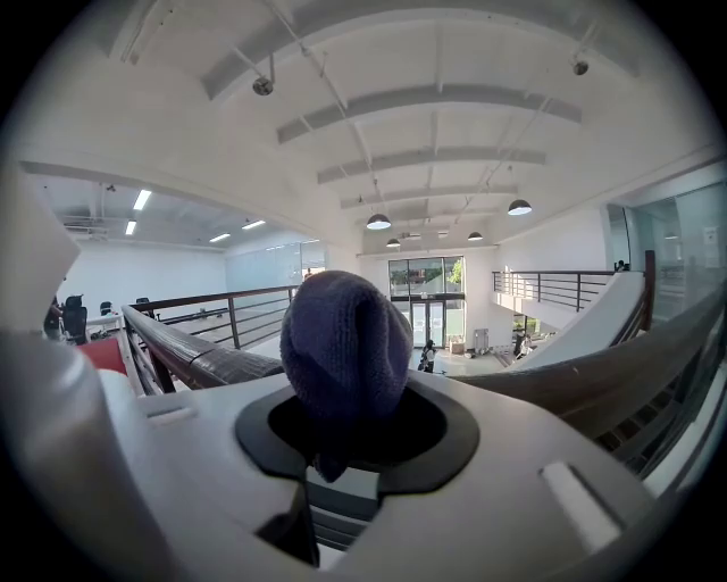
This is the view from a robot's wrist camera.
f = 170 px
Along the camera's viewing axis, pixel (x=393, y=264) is 7.14 metres out.
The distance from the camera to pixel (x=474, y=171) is 3.10 metres.
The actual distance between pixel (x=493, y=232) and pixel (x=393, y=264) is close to 4.02 metres.
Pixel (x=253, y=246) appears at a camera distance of 5.57 metres.
